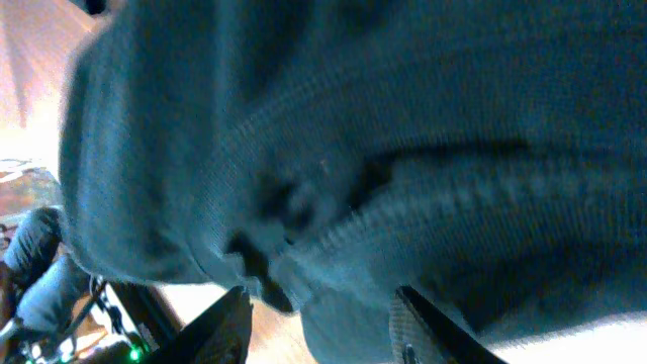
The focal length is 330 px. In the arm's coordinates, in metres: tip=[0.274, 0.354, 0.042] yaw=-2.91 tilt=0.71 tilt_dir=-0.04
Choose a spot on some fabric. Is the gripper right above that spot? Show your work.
Fabric: at (329, 152)
Going straight down, the gripper lands at: (348, 280)
Offset right in the picture ~ -0.001 m
Offset up in the picture ~ 0.042 m
Picture right, in the arm's axes = (cos(yaw), sin(yaw)) = (cos(-2.91), sin(-2.91)) = (-0.973, -0.230)
Picture up, in the arm's axes = (-sin(yaw), cos(yaw)) = (0.230, -0.973)
Move = offset right * picture right + offset up * picture up = -0.001 * (-0.973, -0.230) + 0.042 * (0.230, -0.973) = (0.011, -0.041) m
New position = tip + move = (0.274, 0.354) + (0.011, -0.041) = (0.285, 0.313) m
Distance to move = sqrt(0.011**2 + (-0.041)**2) = 0.042 m
Lined up (within 0.02 m)? 0.042 >= 0.02, so no
